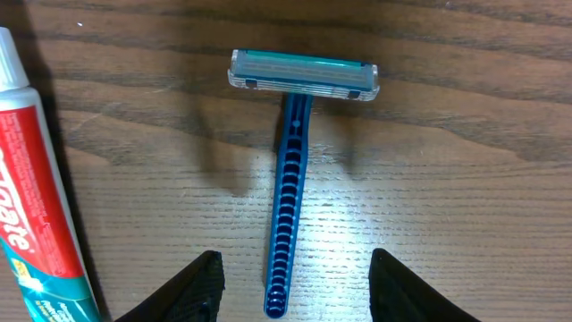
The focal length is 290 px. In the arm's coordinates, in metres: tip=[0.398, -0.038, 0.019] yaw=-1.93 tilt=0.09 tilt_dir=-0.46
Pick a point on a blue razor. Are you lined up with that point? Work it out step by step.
Blue razor: at (288, 206)
Going straight down, the gripper lands at: (285, 229)
Offset right in the image ~ 0.001 m
Offset up in the image ~ 0.011 m
Image right, in the arm's axes = (cos(yaw), sin(yaw)) = (cos(-1.93), sin(-1.93)) = (-0.352, -0.936)
Image up, in the arm's axes = (-sin(yaw), cos(yaw)) = (0.936, -0.352)
Move = offset right * image right + offset up * image up = 0.001 * (-0.352, -0.936) + 0.011 * (0.936, -0.352) = (0.010, -0.005) m
Target = tip + move = (0.398, -0.038) + (0.010, -0.005) = (0.408, -0.043) m
Length of the move = sqrt(0.010**2 + (-0.005)**2) = 0.011 m
Lined up (within 0.02 m)? 0.011 < 0.02, so yes
